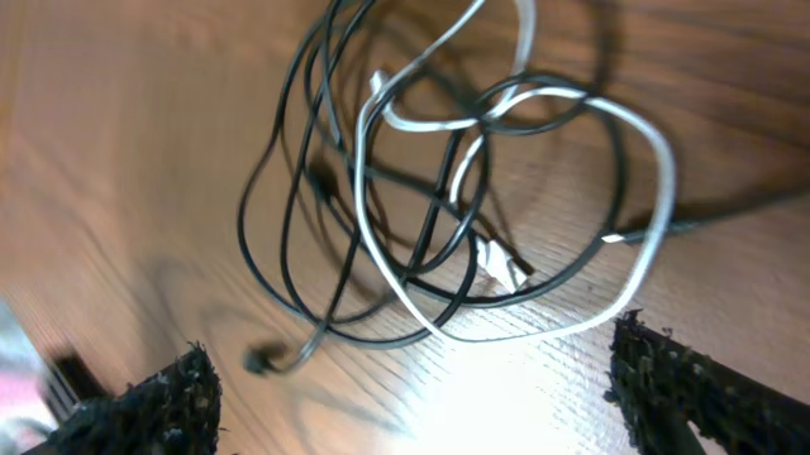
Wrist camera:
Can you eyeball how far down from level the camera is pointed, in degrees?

58

